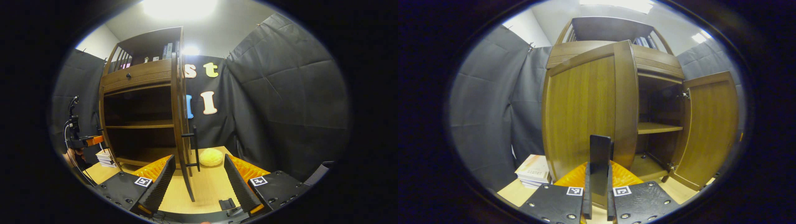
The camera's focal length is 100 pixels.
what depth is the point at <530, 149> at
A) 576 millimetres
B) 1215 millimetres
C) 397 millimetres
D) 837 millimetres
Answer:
D)
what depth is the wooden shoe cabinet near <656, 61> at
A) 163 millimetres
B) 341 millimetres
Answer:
B)
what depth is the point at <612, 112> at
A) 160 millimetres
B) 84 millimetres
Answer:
A)
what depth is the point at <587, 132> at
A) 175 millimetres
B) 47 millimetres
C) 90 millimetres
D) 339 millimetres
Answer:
A)
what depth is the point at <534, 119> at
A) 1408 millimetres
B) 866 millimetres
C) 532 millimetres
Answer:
B)
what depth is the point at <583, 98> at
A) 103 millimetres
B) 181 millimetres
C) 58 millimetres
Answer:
B)
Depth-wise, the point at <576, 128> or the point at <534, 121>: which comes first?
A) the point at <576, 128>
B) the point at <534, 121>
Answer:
A)
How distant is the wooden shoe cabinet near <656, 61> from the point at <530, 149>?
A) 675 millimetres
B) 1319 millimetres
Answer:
B)
